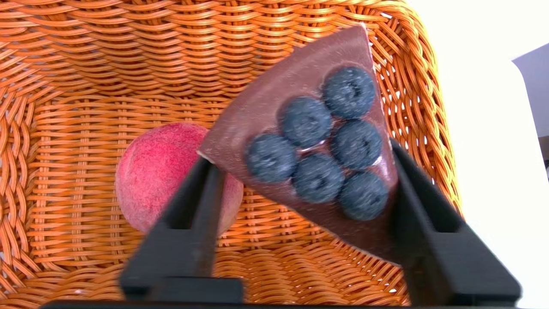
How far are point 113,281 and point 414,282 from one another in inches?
6.64

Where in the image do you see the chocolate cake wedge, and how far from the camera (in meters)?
[274, 98], 0.090 meters

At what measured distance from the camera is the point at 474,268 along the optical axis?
70 mm

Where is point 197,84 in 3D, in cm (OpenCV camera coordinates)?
(-6.0, -5.4, 20.9)

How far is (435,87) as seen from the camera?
0.552 ft

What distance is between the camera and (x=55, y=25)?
5.97 inches

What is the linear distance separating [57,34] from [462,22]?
1.169 feet

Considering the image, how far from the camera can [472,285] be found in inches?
2.60

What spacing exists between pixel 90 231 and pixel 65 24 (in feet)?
0.43

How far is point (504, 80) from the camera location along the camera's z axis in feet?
0.97

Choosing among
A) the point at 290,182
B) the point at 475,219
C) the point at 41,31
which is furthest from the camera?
the point at 475,219

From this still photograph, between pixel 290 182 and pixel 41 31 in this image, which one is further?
pixel 41 31

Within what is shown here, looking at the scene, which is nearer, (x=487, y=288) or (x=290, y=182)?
(x=487, y=288)

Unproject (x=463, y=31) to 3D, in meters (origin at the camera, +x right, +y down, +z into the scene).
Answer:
(0.183, -0.123, 0.270)

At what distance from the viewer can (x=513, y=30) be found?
285 millimetres

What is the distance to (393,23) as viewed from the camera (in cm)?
17.6

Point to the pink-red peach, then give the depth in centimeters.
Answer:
(158, 171), 14.1 centimeters

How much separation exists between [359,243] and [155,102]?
181 mm

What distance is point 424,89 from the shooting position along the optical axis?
0.552 feet
